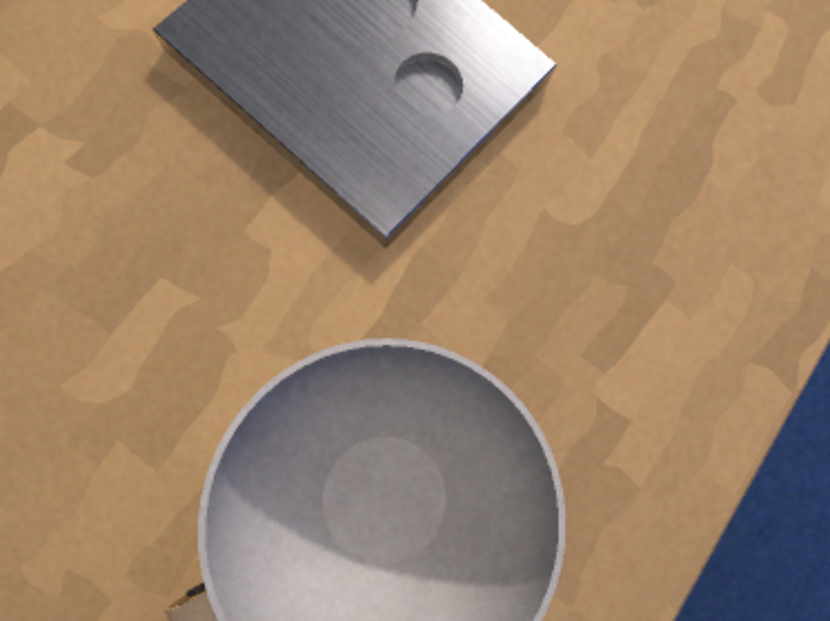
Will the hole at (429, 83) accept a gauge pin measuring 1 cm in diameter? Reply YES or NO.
YES
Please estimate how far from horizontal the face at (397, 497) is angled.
0 deg
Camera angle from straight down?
14 deg
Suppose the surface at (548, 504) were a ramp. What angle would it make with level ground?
82 deg
